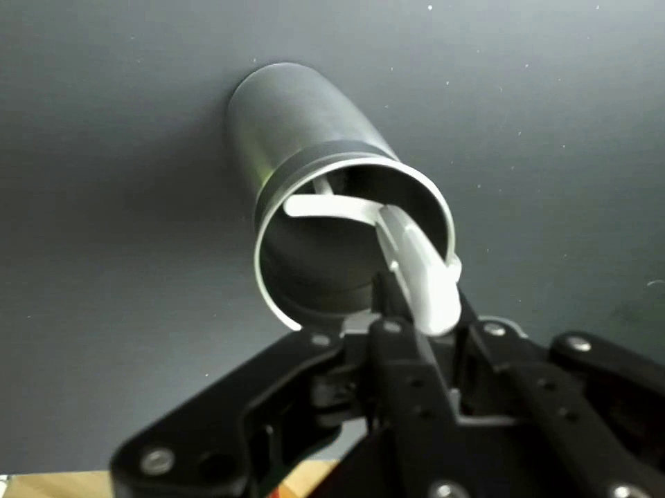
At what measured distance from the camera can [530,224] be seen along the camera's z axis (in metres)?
0.51

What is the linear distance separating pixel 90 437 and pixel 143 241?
23.2 centimetres

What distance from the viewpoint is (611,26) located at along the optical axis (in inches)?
16.93

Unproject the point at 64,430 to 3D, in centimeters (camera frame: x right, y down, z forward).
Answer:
(-26.7, 18.1, 50.1)

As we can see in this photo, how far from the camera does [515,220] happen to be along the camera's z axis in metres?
0.50

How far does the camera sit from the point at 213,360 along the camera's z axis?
50.0 centimetres

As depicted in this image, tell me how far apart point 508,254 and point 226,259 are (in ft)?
0.92

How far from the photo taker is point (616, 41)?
43.7 centimetres

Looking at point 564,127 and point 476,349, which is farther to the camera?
point 564,127

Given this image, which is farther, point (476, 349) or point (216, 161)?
point (216, 161)

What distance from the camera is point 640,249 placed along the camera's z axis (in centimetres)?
55.1

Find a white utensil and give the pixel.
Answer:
[414, 259]

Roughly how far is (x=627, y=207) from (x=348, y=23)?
13.49 inches

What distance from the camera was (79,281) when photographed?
17.04 inches

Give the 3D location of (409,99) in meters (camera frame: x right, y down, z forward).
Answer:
(0.063, -0.124, 0.421)

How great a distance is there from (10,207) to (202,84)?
0.589ft

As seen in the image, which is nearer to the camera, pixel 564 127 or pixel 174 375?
pixel 564 127

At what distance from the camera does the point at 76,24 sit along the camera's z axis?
0.35 meters
